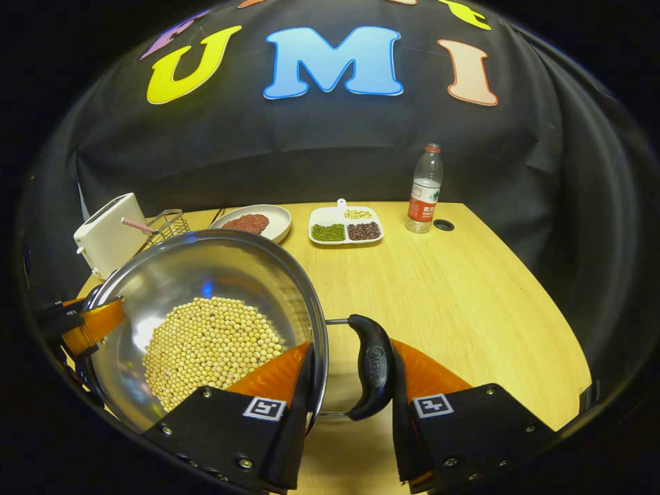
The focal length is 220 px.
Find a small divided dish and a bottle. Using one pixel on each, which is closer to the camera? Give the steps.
Small divided dish: pixel (329, 215), depth ~ 53.1 cm
Bottle: pixel (430, 169), depth ~ 40.2 cm
Depths: 40.2 < 53.1
Answer: bottle
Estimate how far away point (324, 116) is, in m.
0.453
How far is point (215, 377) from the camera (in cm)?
14.4
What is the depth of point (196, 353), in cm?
16.0
